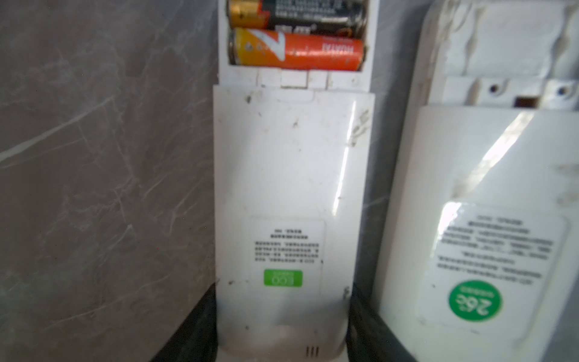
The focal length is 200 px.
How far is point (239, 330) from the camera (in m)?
0.08
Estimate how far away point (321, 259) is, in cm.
7.6
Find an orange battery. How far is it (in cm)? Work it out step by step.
Position in the image: (258, 48)
Opposite edges: (229, 45), (363, 56)
Apparent size = √((363 - 229)² + (56 - 45)²) = 134 px
True size ≈ 4.5 cm
Depth = focal length · true size / apparent size = 200 · 4.5 / 134 = 6.7 cm
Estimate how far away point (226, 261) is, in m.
0.08
